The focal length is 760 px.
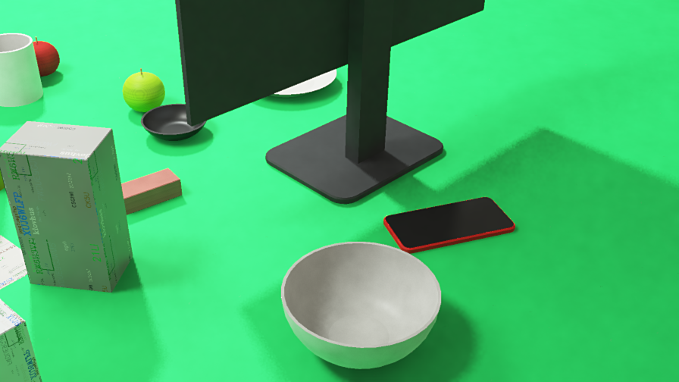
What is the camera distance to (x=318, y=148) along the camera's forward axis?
1085 mm

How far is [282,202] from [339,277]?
199 millimetres

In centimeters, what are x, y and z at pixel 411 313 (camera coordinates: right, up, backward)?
(7.5, -12.6, -78.8)

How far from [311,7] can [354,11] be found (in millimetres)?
66

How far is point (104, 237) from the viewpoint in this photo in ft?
2.62

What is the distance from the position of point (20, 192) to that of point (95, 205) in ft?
0.26

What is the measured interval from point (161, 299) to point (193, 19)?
11.82 inches

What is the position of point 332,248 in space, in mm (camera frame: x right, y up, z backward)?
(-8, -61, -807)

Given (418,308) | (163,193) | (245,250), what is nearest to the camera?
(418,308)

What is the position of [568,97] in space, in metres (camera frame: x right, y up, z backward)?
(0.379, 0.155, -1.262)

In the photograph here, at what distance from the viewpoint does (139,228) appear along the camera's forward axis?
933mm

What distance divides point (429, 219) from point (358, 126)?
0.17m

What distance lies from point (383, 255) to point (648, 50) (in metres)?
0.89

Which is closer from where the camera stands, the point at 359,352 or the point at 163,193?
the point at 359,352

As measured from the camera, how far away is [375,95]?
101.8cm

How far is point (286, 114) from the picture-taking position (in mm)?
1191

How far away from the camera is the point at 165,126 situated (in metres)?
1.14

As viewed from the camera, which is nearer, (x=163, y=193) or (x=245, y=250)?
(x=245, y=250)

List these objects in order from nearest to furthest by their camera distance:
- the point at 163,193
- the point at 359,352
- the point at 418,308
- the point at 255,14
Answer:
the point at 359,352 → the point at 418,308 → the point at 255,14 → the point at 163,193

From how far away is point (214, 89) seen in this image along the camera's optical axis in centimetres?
84.6

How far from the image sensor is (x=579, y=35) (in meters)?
1.49

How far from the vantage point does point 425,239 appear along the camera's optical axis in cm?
91.3

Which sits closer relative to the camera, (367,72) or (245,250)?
(245,250)
